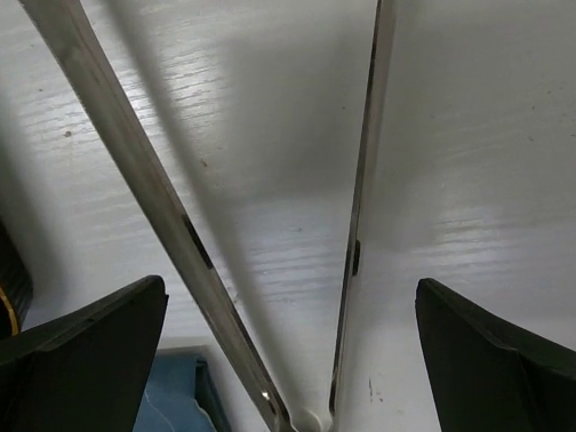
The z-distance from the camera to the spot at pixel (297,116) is 14.6 cm.
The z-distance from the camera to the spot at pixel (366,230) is 15.9 cm.
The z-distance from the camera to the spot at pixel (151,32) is 14.0 cm.
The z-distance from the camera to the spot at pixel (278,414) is 19.7 cm.
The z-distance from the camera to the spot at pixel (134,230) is 17.1 cm.
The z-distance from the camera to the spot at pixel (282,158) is 15.2 cm.
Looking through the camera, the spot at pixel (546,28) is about 12.6 cm away.
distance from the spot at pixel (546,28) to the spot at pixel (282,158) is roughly 8.7 cm
